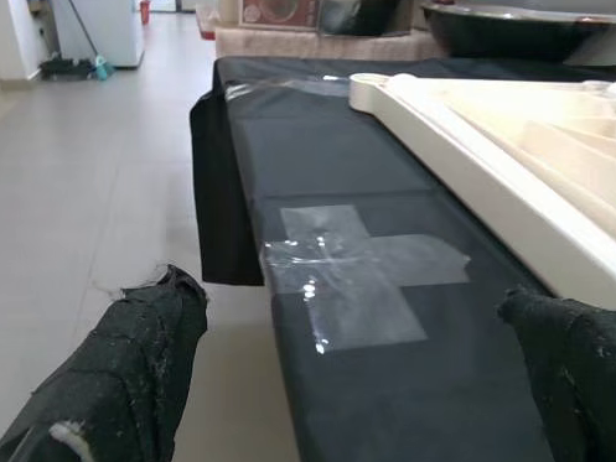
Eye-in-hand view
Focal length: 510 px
Which is the far one, pixel 87,363 or pixel 573,21?
=> Pixel 573,21.
For this image, determine the depth of pixel 532,255.
=> Approx. 12.0 inches.
Depth-wise, which is further back, pixel 136,337 or pixel 371,32?
=> Pixel 371,32.
What is the depth value of pixel 439,441?
=> Approx. 7.7 inches.
Distance from camera to pixel 206,114: does it exceed 60 inches?
=> No.
Pixel 206,114 to pixel 371,32, how far?
=> Approx. 21.5 inches.
How distant is pixel 573,21 from pixel 532,255?
=> Approx. 29.6 inches.
